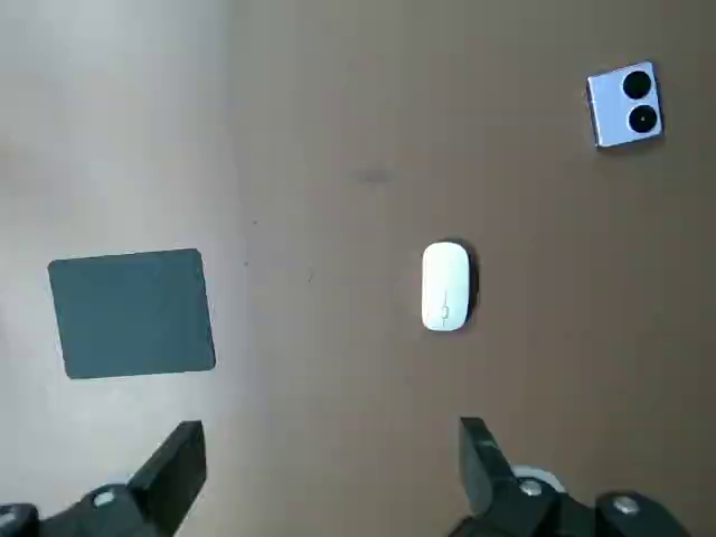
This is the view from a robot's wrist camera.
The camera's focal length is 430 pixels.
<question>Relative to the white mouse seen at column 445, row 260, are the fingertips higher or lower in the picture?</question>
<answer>lower</answer>
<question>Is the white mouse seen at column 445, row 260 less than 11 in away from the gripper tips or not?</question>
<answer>nope</answer>
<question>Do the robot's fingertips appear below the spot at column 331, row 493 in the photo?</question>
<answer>nope</answer>
